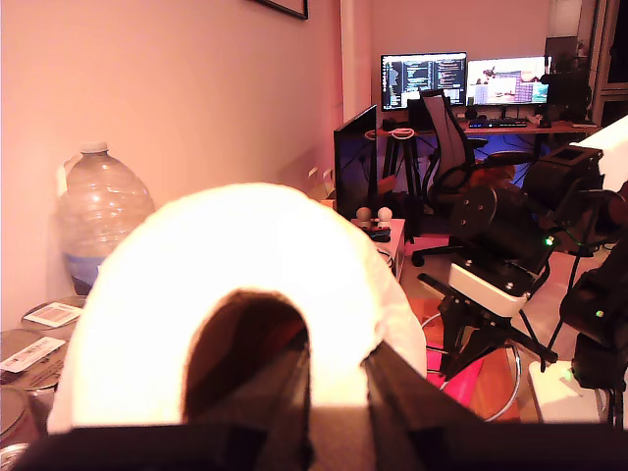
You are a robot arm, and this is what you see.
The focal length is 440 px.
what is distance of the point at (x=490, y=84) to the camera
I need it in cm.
Around 351.4 cm.
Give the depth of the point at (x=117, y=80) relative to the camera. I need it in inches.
Around 34.0 in.
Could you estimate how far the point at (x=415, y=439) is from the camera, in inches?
Around 3.0 in.
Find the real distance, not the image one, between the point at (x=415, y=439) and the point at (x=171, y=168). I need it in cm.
Around 105.6 cm.
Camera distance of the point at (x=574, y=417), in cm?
Around 56.7 cm.
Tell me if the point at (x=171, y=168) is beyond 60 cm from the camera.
Yes.
